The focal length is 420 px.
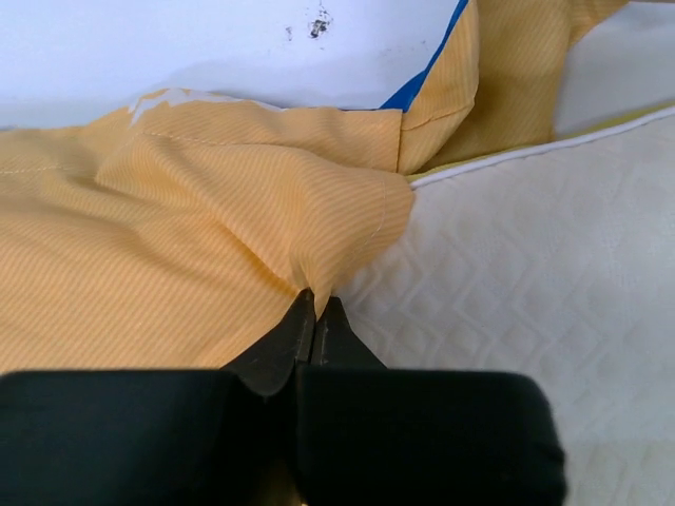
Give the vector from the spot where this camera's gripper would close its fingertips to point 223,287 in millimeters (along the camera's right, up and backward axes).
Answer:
(-41, 5, -17)

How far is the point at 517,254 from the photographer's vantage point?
15.8cm

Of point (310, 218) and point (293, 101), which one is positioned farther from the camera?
point (293, 101)

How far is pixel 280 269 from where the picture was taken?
0.16 meters

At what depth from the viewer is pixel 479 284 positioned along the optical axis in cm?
15.7

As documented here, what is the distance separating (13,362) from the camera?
176mm

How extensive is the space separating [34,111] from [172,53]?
0.09m

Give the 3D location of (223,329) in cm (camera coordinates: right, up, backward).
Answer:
(-4.7, -2.9, -16.4)

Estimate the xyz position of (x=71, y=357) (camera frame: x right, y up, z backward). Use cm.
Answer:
(-11.5, -4.3, -17.3)

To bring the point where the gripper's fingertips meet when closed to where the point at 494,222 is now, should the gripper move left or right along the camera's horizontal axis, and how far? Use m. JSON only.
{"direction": "right", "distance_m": 0.066}

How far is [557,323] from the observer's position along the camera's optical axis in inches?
6.11

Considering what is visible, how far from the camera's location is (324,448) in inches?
1.15

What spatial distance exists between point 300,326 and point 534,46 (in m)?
0.16

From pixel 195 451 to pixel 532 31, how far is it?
0.659 ft

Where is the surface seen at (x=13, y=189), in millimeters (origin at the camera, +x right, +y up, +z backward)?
(-162, 34, -199)

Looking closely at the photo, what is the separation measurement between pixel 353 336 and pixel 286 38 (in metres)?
0.17

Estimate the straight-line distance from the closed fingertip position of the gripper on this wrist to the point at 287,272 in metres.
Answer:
0.02

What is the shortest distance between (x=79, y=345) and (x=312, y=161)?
4.97 inches

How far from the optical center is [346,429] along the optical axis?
30 mm

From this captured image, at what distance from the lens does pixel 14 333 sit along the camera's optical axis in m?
0.18

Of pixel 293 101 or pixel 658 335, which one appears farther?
pixel 293 101

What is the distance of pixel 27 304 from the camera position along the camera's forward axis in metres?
0.18

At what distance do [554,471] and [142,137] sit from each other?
19.5 cm

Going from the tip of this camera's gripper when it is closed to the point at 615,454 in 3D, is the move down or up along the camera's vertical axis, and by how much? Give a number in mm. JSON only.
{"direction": "down", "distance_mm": 57}
